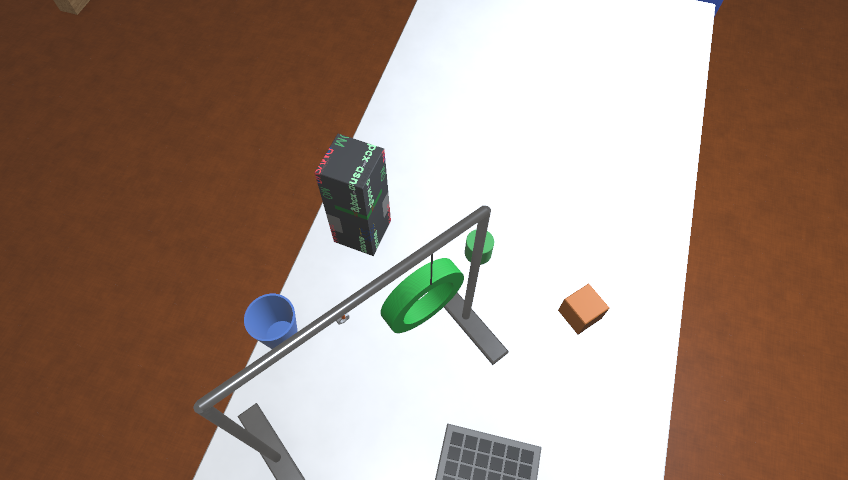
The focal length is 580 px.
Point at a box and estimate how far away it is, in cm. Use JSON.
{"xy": [355, 193], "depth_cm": 77.6}
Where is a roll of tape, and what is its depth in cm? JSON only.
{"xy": [418, 288], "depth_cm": 66.1}
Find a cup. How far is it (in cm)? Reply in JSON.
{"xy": [271, 319], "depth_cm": 86.0}
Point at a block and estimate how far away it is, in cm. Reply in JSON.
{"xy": [583, 308], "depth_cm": 83.9}
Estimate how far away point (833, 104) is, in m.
2.127
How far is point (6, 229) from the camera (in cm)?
186.5
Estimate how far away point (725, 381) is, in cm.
164.0
